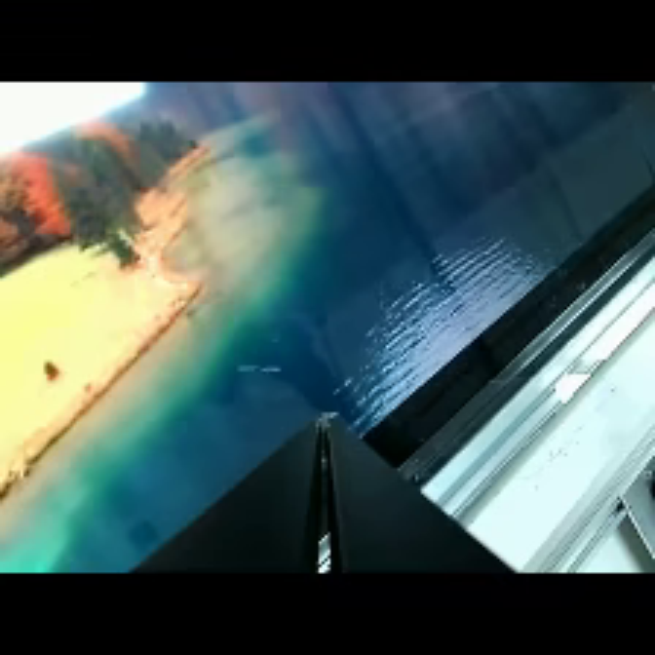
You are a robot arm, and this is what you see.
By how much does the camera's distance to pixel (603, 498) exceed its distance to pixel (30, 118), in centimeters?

19.6 cm

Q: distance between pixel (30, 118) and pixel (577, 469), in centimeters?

50.1 cm

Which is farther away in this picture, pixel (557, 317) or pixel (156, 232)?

Pixel (557, 317)

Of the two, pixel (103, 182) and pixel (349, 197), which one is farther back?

Pixel (349, 197)

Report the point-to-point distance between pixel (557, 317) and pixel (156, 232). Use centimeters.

36.6 cm

